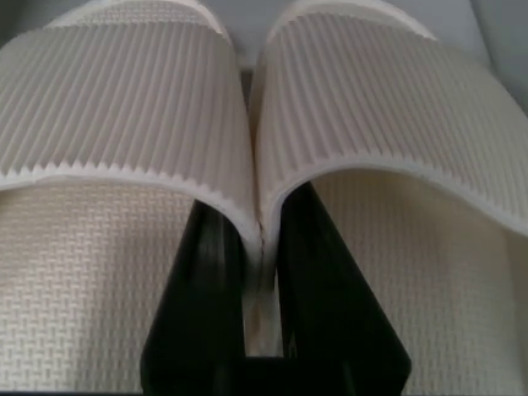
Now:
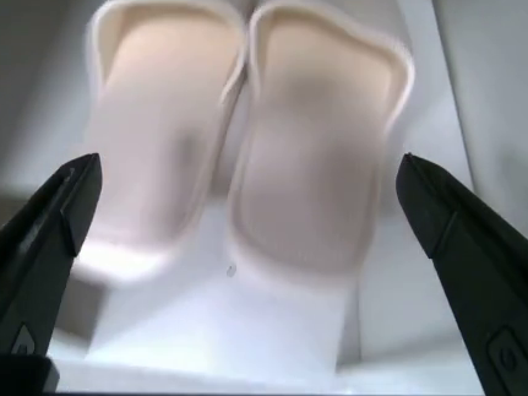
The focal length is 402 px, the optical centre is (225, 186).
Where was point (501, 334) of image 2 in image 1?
on the gripper
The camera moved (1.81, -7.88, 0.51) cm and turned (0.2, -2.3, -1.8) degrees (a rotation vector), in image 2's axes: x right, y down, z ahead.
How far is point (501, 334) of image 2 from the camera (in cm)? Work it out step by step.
Same point in image 1: it moves with the camera, so can't triangulate
Estimated depth ≈ 8.2 cm
